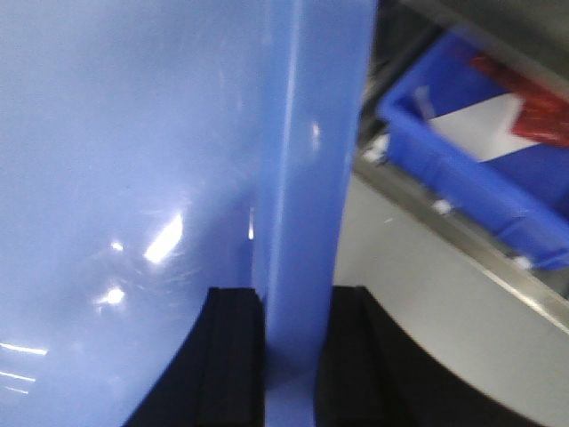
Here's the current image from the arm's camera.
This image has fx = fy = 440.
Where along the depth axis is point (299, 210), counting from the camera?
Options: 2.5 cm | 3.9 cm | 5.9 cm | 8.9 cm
8.9 cm
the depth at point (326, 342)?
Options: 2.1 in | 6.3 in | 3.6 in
3.6 in
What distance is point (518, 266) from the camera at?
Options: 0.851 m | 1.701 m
0.851 m
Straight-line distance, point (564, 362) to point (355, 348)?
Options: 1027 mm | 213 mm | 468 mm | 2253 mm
1027 mm
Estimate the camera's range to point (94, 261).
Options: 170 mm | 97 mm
170 mm
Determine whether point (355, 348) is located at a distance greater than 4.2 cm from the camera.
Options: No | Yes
Yes
